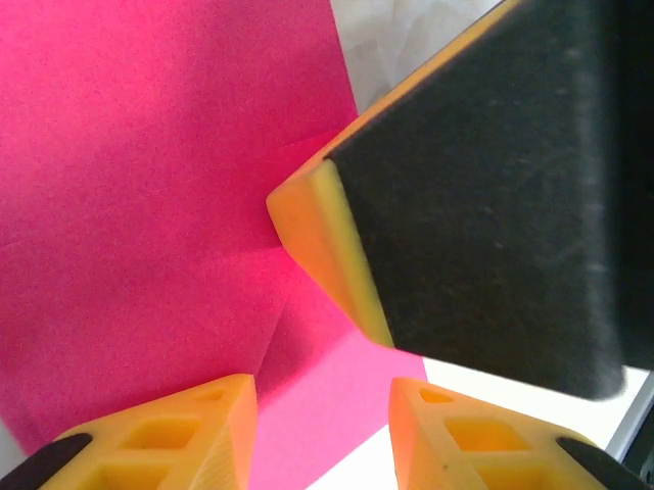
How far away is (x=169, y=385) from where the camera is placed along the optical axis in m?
0.09

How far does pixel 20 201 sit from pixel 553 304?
8.3cm

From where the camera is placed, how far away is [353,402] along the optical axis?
0.12m

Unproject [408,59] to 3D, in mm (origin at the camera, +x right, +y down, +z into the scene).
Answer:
(25, -53, 113)

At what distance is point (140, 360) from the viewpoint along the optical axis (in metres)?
0.08

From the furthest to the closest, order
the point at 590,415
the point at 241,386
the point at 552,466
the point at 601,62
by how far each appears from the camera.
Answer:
1. the point at 590,415
2. the point at 241,386
3. the point at 552,466
4. the point at 601,62

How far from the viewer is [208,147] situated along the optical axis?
85 mm

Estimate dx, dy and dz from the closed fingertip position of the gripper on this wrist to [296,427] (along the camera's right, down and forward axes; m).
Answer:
(-0.007, 0.014, 0.014)

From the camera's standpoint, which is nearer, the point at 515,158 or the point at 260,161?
the point at 515,158

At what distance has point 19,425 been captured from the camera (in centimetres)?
7.3

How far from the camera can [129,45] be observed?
7.4 centimetres

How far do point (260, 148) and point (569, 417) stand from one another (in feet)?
0.70

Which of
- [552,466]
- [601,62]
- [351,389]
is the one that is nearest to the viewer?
[601,62]

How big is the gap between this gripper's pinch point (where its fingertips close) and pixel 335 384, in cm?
2.0

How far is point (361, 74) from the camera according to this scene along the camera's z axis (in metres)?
0.10

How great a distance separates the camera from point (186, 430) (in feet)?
0.23

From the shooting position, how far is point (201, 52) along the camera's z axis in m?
0.08

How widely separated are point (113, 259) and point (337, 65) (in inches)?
2.71

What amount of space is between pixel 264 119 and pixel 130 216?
1.41 inches

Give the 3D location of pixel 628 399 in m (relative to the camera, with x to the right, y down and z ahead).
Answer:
(0.196, 0.096, 0.253)

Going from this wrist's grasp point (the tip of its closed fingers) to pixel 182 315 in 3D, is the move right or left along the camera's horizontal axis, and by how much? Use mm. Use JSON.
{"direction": "left", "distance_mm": 31}

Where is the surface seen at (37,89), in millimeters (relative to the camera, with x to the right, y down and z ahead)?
(-48, -27, 68)

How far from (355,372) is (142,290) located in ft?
0.21

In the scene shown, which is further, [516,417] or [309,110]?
[309,110]

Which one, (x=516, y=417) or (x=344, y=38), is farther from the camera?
(x=344, y=38)

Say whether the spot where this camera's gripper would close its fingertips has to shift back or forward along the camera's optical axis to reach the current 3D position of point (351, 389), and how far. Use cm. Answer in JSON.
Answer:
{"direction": "forward", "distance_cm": 2.3}
